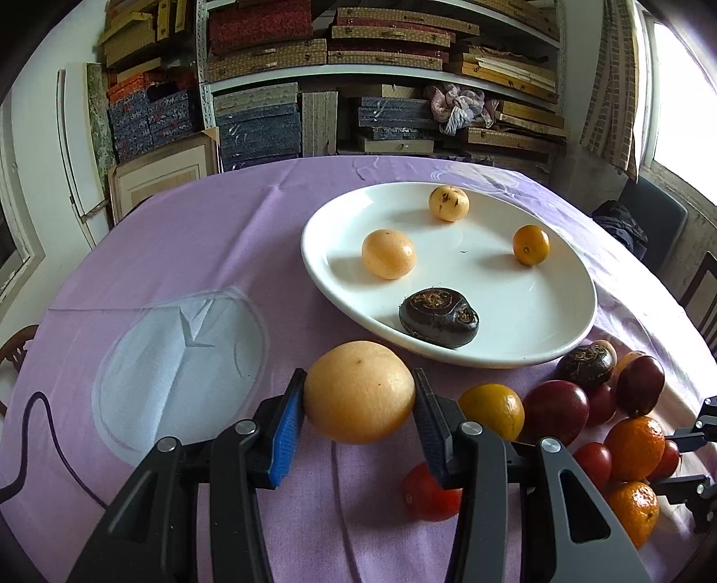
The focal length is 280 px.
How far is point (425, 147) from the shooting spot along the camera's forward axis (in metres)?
1.169

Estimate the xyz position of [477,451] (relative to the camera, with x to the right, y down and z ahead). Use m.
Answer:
(0.033, 0.040, 0.064)

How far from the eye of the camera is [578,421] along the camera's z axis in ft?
0.332

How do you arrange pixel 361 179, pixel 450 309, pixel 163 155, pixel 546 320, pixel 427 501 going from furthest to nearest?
pixel 163 155
pixel 361 179
pixel 546 320
pixel 450 309
pixel 427 501

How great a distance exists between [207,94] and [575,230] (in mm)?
1401

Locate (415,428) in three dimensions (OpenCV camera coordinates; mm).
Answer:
(30, 65, 136)

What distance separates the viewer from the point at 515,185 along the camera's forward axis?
1.520 ft

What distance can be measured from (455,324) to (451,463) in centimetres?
9.6

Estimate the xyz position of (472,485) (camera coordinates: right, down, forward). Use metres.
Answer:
(0.027, 0.044, 0.053)

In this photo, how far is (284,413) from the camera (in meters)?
0.084

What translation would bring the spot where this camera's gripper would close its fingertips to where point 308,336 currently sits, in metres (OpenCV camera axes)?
(-0.034, -0.014, 0.053)

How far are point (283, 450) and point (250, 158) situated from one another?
4.447 ft

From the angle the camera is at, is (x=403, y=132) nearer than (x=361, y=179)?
No

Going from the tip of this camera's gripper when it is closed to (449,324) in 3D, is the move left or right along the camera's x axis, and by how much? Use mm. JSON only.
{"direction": "right", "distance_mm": 51}

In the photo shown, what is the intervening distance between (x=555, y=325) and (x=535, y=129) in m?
1.459

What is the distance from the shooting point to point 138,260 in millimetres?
270

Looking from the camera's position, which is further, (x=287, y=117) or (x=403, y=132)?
(x=403, y=132)

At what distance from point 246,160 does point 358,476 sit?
1358 mm

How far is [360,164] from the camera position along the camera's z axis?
0.505 metres

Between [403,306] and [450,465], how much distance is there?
4.39 inches

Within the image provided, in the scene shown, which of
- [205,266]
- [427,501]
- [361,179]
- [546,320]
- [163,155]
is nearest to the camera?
[427,501]

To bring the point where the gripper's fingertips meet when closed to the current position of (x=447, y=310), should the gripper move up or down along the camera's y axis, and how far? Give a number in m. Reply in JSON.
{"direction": "up", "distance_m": 0.032}

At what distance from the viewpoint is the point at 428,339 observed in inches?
6.09

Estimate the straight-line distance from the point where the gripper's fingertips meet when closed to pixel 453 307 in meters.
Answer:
0.070

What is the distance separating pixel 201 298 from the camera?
0.214 meters

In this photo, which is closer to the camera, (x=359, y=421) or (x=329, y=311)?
(x=359, y=421)

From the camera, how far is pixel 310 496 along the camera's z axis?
10.9cm
